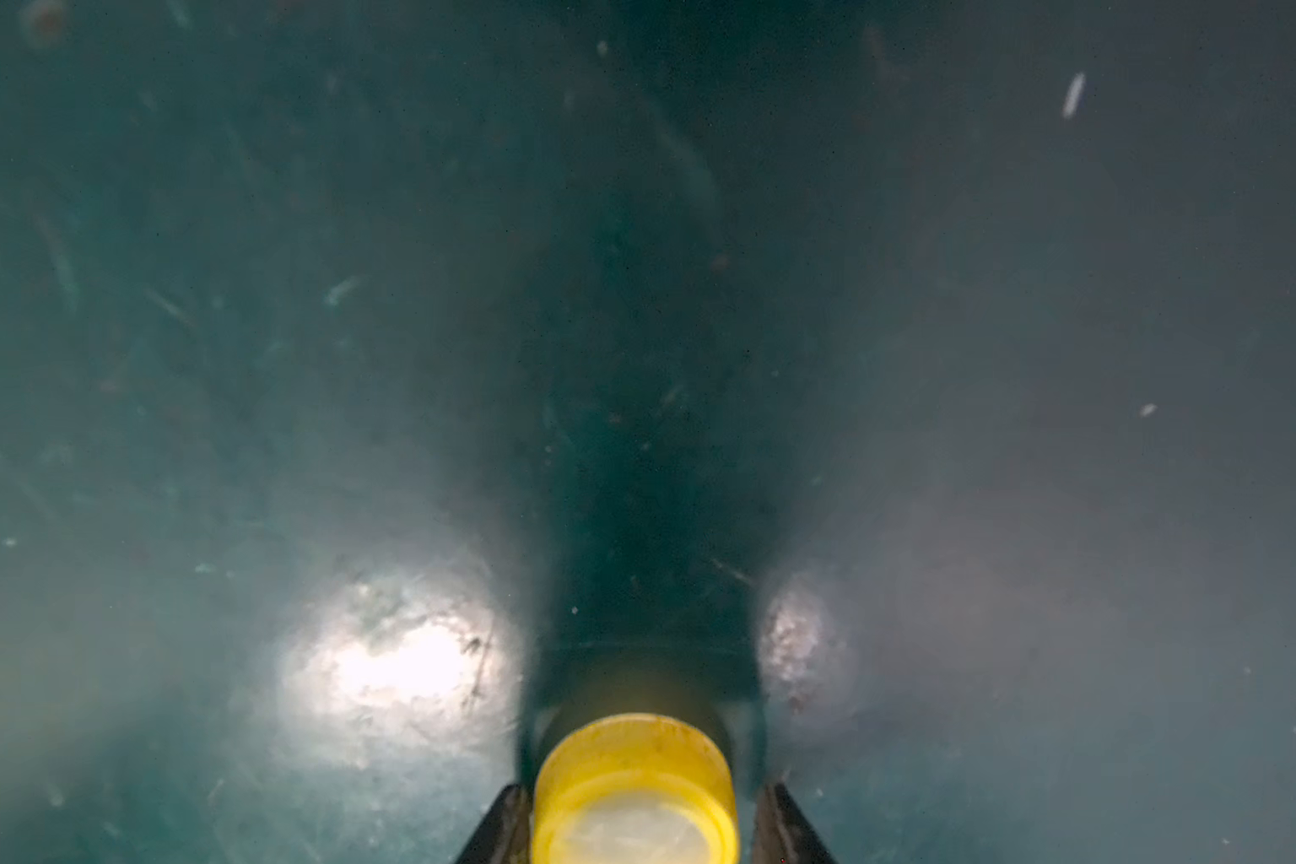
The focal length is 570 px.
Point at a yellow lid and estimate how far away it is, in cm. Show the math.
Pixel: (634, 834)
Edge pixels: (534, 822), (736, 822)
Apparent size = 736 − 534 = 202 px
Physical size ≈ 3.0 cm
Distance from the camera = focal length × physical size ÷ apparent size = 570 × 3.0 ÷ 202 = 8.5 cm
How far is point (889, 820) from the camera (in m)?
0.105
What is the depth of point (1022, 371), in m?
0.078
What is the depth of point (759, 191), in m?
0.070
